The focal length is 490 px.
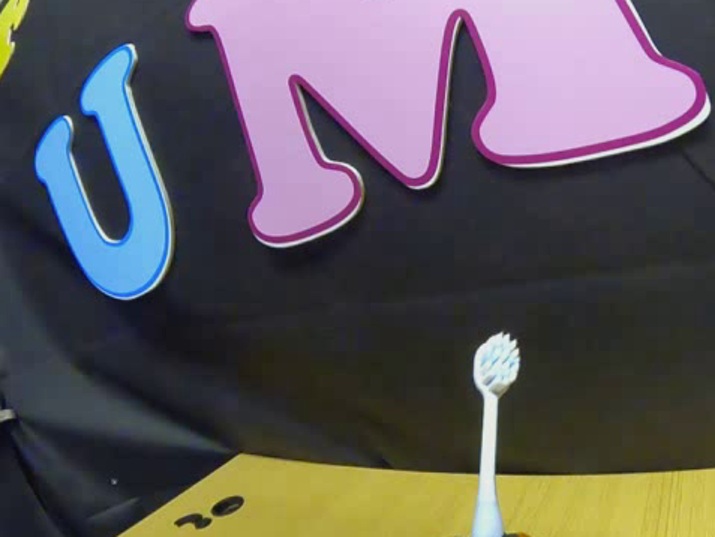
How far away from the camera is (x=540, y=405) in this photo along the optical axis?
14.85 inches

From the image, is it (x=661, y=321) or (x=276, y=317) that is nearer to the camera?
(x=661, y=321)

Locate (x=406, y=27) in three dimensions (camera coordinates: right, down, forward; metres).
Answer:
(0.022, -0.187, 0.293)

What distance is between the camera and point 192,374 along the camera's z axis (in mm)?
653

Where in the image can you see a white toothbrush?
[492, 435]

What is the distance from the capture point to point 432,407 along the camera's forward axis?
0.451 metres

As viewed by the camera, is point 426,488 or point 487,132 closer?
point 487,132

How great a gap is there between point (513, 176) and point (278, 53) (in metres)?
0.216

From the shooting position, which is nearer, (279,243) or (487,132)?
(487,132)

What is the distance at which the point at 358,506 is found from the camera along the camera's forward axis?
0.502 m

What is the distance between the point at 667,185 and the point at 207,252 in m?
0.417

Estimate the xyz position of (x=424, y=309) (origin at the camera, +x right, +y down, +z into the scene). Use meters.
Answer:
(0.054, 0.038, 0.388)

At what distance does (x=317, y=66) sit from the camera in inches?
13.24

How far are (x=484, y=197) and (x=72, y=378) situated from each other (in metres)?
0.893

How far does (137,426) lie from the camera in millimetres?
813

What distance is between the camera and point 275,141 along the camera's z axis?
0.381 m

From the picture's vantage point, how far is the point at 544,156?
0.285 m

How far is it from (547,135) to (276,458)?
2.228 ft
